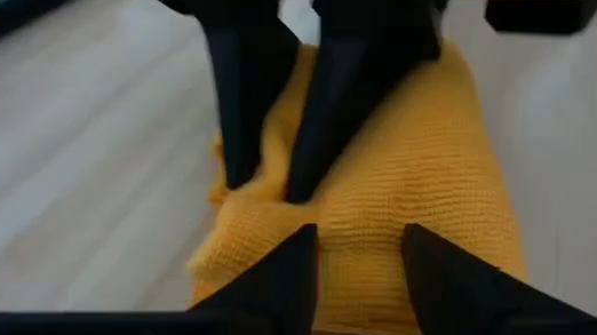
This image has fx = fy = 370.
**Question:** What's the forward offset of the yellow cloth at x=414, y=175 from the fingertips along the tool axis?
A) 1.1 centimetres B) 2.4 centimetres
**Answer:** A

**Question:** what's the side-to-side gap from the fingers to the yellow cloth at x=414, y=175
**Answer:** 1.4 centimetres right.

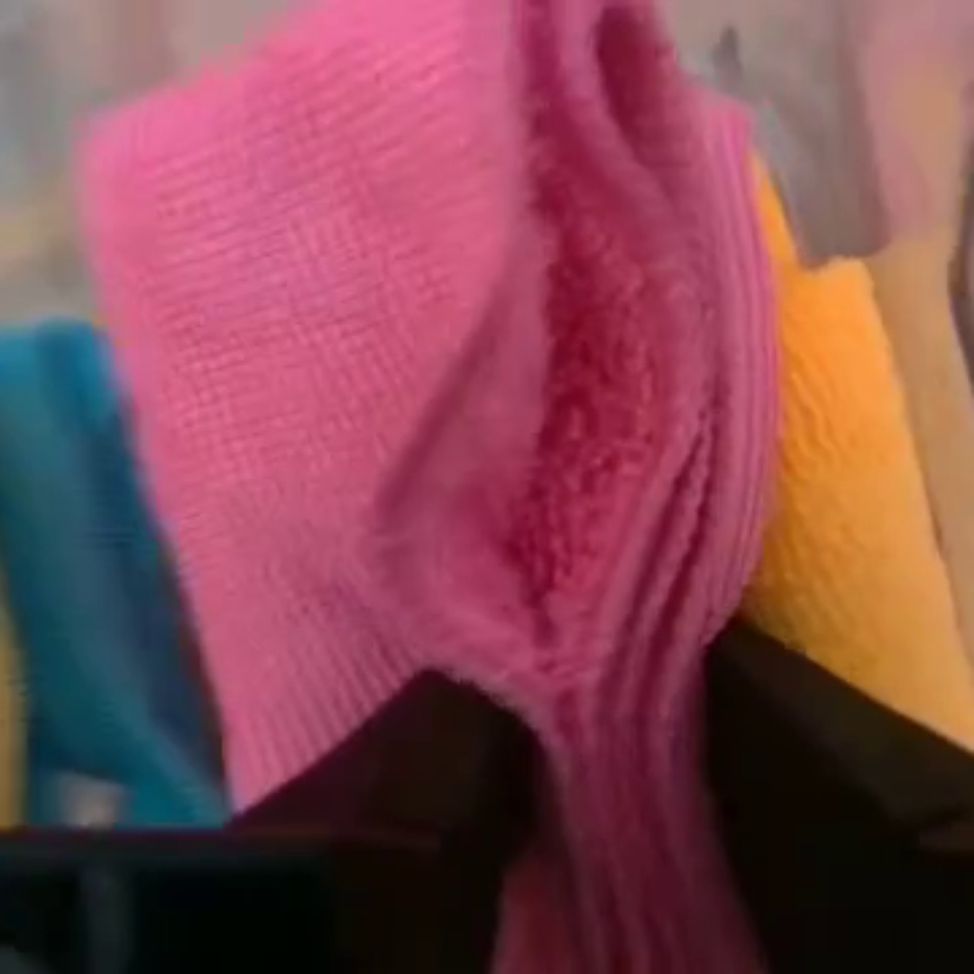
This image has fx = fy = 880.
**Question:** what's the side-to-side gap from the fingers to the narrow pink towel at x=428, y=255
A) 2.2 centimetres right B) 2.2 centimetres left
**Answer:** B

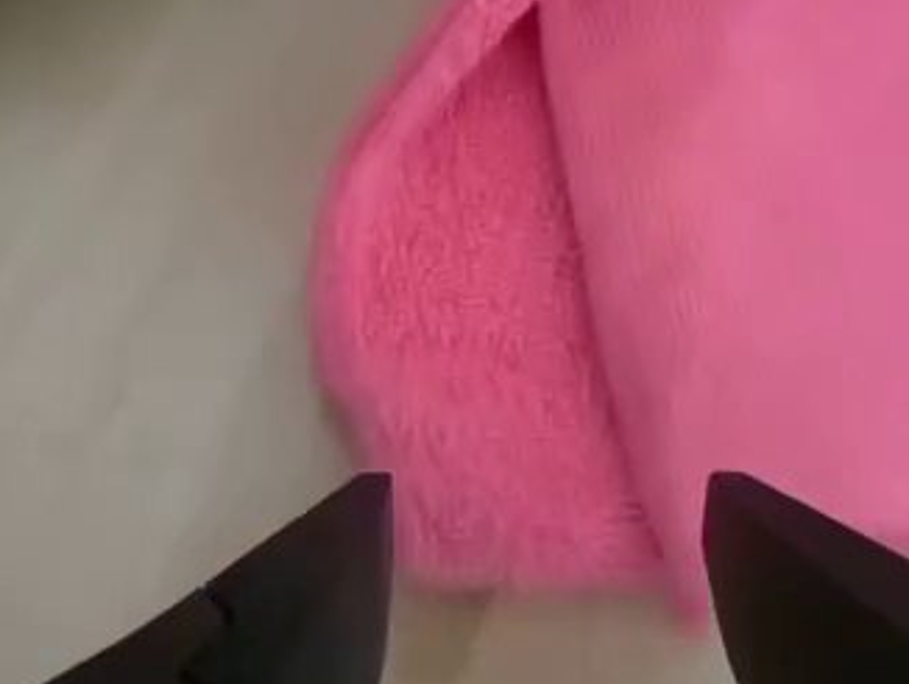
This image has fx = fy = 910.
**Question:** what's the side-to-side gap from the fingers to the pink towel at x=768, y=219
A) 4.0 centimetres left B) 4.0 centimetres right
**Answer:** B

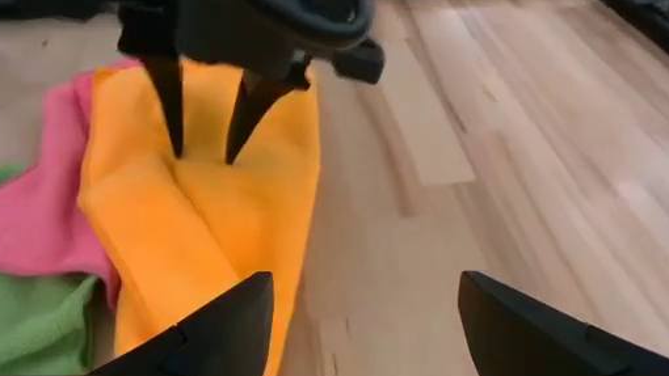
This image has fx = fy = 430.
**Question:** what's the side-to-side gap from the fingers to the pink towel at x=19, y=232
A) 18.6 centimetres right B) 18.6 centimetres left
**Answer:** B

